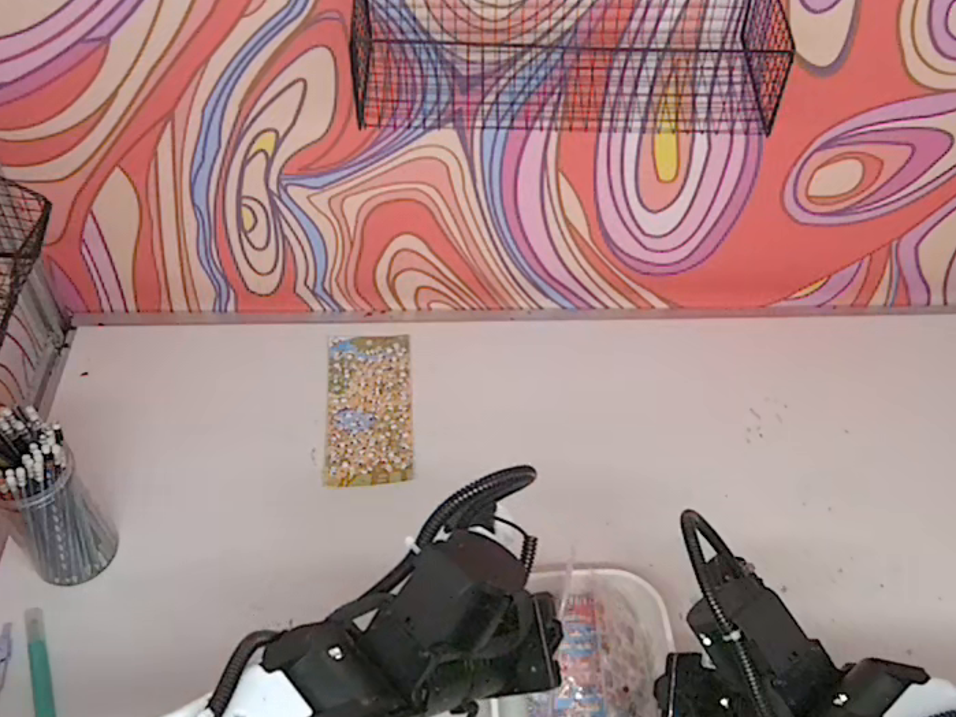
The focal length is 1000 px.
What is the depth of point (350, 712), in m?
0.551
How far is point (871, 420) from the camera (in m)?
1.129
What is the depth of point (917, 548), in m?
1.020
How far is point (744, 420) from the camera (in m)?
1.126
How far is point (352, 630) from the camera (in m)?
0.628
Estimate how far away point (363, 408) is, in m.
1.137
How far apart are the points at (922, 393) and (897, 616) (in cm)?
30.1
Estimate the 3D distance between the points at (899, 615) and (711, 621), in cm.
39.6
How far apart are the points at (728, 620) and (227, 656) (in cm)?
32.9
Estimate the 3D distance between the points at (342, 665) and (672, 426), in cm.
62.3
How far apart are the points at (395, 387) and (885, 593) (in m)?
0.566
